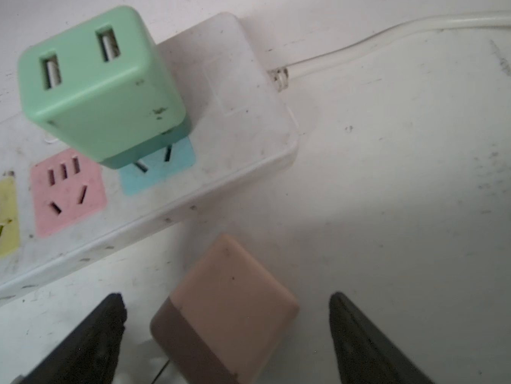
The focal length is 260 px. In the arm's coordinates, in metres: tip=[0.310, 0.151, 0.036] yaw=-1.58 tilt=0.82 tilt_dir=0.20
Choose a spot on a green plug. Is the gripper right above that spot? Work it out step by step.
Green plug: pixel (99, 86)
Where the gripper would land: (224, 304)
Error right in the picture: about -0.024 m
Error up in the picture: about 0.058 m
Picture right, in the arm's axes = (cos(yaw), sin(yaw)) = (cos(-1.58), sin(-1.58)) = (-0.009, -1.000)
Picture up, in the arm's axes = (-sin(yaw), cos(yaw)) = (1.000, -0.009)
Move = error right * picture right + error up * picture up = -0.024 * (-0.009, -1.000) + 0.058 * (1.000, -0.009) = (0.058, 0.023) m
New position = tip + move = (0.310, 0.151) + (0.058, 0.023) = (0.368, 0.174) m
Length of the move = sqrt(0.058^2 + 0.023^2) = 0.062 m
Lined up (within 0.02 m)? 0.062 >= 0.02, so no
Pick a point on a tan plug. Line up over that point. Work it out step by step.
Tan plug: pixel (237, 282)
Where the gripper would land: (224, 304)
Error right in the picture: about 0.005 m
Error up in the picture: about 0.007 m
Picture right, in the arm's axes = (cos(yaw), sin(yaw)) = (cos(-1.58), sin(-1.58)) = (-0.009, -1.000)
Picture up, in the arm's axes = (-sin(yaw), cos(yaw)) = (1.000, -0.009)
Move = error right * picture right + error up * picture up = 0.005 * (-0.009, -1.000) + 0.007 * (1.000, -0.009) = (0.007, -0.005) m
New position = tip + move = (0.310, 0.151) + (0.007, -0.005) = (0.317, 0.146) m
Length of the move = sqrt(0.007^2 + (-0.005)^2) = 0.009 m
Lined up to begin with (within 0.02 m)? 0.009 < 0.02, so yes
